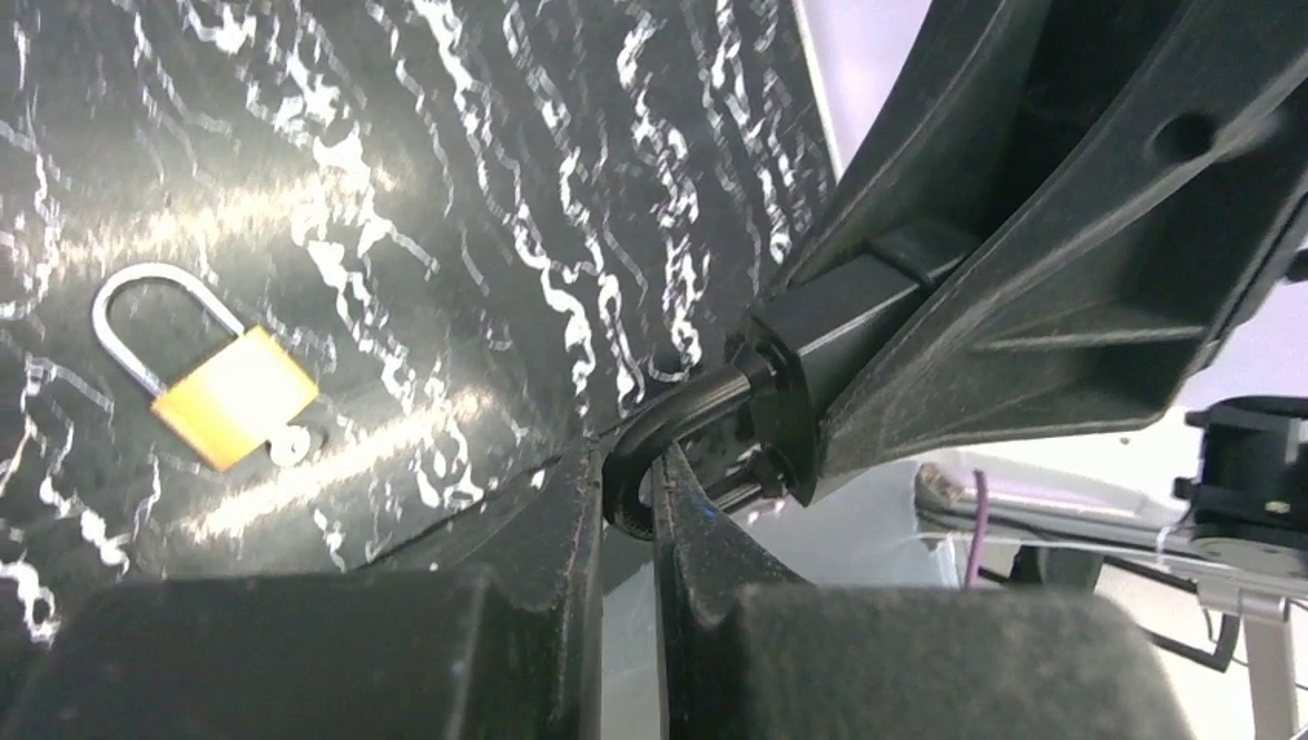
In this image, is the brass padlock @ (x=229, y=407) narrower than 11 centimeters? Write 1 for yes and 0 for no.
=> 1
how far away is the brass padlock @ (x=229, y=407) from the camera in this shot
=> Roughly 35.5 centimeters.
